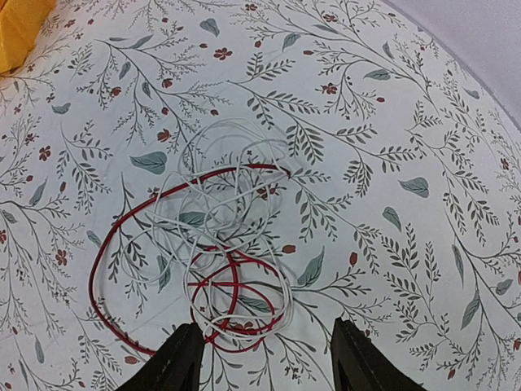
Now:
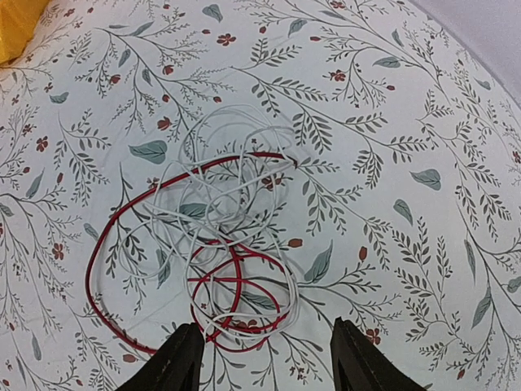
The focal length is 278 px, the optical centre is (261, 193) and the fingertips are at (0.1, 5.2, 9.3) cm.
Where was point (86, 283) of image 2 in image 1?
[90, 288]
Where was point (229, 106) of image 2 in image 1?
[226, 119]
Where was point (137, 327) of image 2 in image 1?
[138, 330]
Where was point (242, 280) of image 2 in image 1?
[238, 284]
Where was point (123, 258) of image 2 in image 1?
[125, 264]
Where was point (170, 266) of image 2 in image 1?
[170, 272]
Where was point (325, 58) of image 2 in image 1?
[317, 71]
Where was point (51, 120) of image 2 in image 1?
[54, 130]
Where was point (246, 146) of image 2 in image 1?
[242, 158]
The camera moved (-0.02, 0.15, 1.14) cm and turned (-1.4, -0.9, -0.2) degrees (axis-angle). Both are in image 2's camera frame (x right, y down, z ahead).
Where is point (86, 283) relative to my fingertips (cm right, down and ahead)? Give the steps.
In image 1: (90, 288)
Lens distortion: noticeable, but triangulation still works here
With the camera's turn undone = (90, 288) rotated by (1.4, 0.9, 0.2) degrees = (97, 279)
Parallax in x = 97 - 86 = 11 px
Pixels from centre = 97 - 261 = -164 px
Depth = (focal length · move right - pixels from centre · move ahead) / parallax = (278 · (-0.02) - (-164) · 1.14) / 11 = (-5.56 - (-186.96)) / 11 = 181.4 / 11 = 16.5 cm
Right of the camera ≈ -12.5 cm
Down from the camera ≈ 6.4 cm
From the fingertips = (right, down, depth) - fingertips = (-12.5, 6.4, 16.5) - (0.1, 5.2, 9.3) = (-12.6, 1.2, 7.2) cm
Would closing now pinch that exact spot? no
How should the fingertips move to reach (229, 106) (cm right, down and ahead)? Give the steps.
In image 1: (226, 119)
Lens distortion: small
With the camera's turn undone = (226, 119) rotated by (1.4, 0.9, 0.2) degrees = (230, 112)
Parallax in y = 112 - 106 = 6 px, too small to triangulate
Estimated depth ≈ 19.1 cm
Right of the camera ≈ -2.3 cm
Down from the camera ≈ -6.2 cm
From the fingertips = (right, down, depth) - fingertips = (-2.3, -6.2, 19.1) - (0.1, 5.2, 9.3) = (-2.4, -11.4, 9.8) cm
Would closing now pinch that exact spot? no
